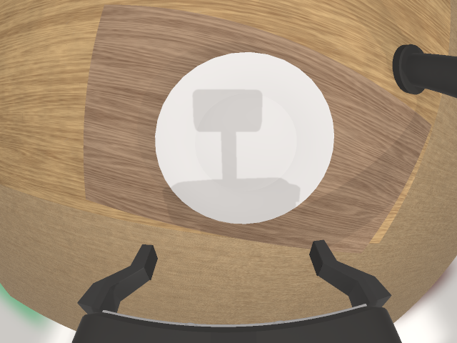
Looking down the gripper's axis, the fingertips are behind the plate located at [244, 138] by 20.3 cm.
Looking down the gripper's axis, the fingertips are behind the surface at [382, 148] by 21.3 cm.
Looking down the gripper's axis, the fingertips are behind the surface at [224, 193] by 19.9 cm.
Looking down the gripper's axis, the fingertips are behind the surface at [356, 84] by 21.2 cm.
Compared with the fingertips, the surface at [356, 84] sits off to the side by 19.6 cm right.
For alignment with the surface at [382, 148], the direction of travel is right.
